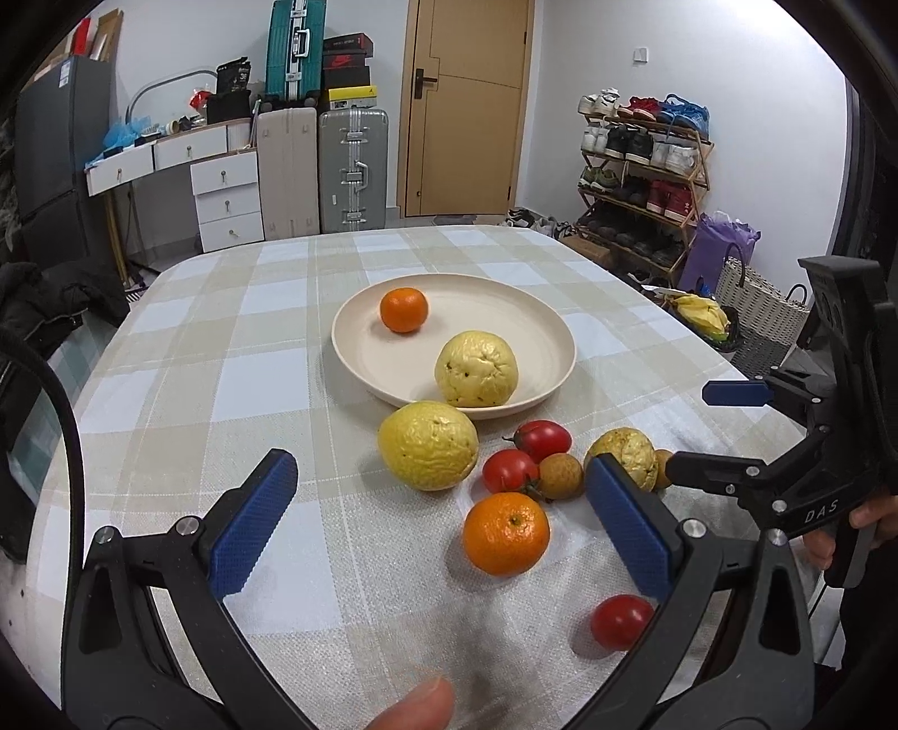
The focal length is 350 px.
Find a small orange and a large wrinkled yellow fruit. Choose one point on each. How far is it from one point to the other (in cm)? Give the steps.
Small orange: at (404, 309), depth ≈ 31.9 cm
Large wrinkled yellow fruit: at (428, 445), depth ≈ 18.7 cm
Offset across the image ≈ 9.5 cm
Depth offset = 31.9 − 18.7 = 13.2 cm
Straight-line distance = √(offset across the image² + depth offset²) = √(9.5² + 13.2²) = 16.3 cm
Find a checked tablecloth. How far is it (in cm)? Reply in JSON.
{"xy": [225, 348], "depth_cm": 29.5}
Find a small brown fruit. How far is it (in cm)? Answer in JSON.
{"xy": [560, 476], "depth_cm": 18.8}
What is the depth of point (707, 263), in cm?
117.1
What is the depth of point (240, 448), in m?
0.211
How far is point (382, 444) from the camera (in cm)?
19.9
